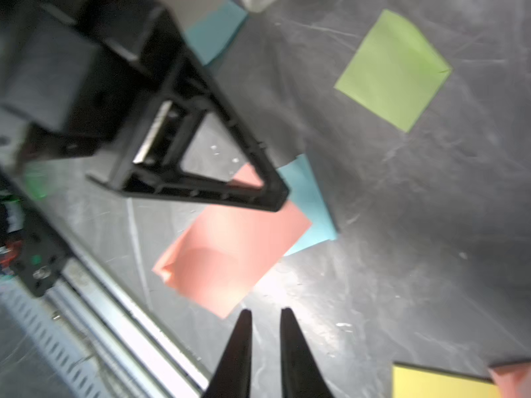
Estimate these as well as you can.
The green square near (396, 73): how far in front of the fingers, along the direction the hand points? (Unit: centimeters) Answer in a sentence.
For the fingertips to be even with the green square near (396, 73), the arm must advance 15.7 centimeters.
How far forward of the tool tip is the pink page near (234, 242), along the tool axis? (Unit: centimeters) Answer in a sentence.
In the gripper's forward direction, the gap from the tips to the pink page near (234, 242) measures 3.8 centimeters.
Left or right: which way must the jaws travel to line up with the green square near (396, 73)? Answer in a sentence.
To bring the tool in line with the green square near (396, 73), nudge it right.
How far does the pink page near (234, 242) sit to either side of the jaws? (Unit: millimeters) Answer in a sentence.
Laterally, the pink page near (234, 242) lies away from the gripper tips by 15 millimeters left.
